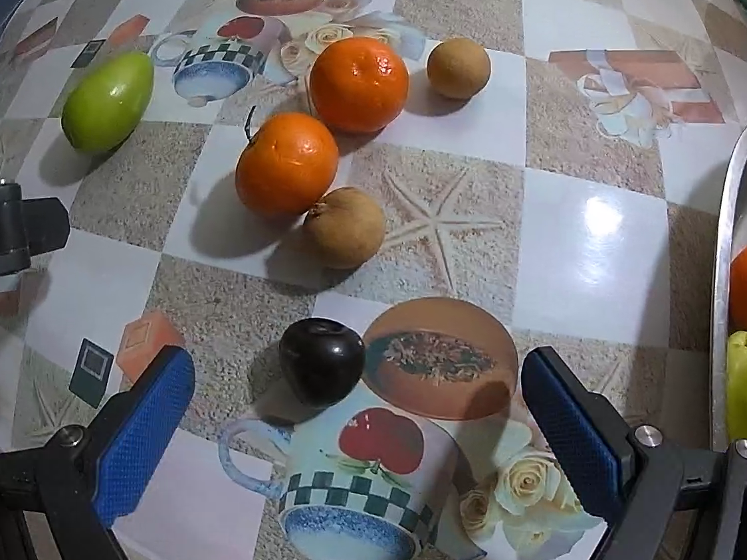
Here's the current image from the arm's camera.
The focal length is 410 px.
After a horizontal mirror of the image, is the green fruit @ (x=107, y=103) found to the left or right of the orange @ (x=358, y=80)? Right
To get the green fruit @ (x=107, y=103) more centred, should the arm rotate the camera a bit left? Yes
